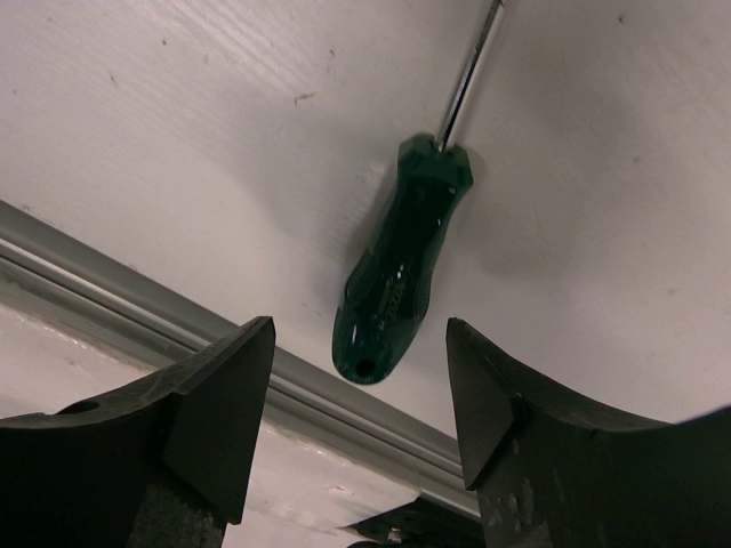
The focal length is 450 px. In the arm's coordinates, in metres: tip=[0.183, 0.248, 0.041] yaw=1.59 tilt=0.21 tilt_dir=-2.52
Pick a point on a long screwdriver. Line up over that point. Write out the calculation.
Long screwdriver: pixel (400, 268)
Going straight down, the gripper lands at: (359, 319)
Error right in the picture: about 0.013 m
Error up in the picture: about 0.020 m
Picture right, in the arm's axes = (cos(yaw), sin(yaw)) = (cos(1.59), sin(1.59)) = (-0.019, 1.000)
Picture up, in the arm's axes = (-sin(yaw), cos(yaw)) = (-1.000, -0.019)
Move = error right * picture right + error up * picture up = 0.013 * (-0.019, 1.000) + 0.020 * (-1.000, -0.019) = (-0.020, 0.013) m
New position = tip + move = (0.183, 0.248) + (-0.020, 0.013) = (0.163, 0.261) m
Length of the move = sqrt((-0.020)^2 + 0.013^2) = 0.024 m
Lined up already (within 0.02 m)? 0.024 >= 0.02, so no
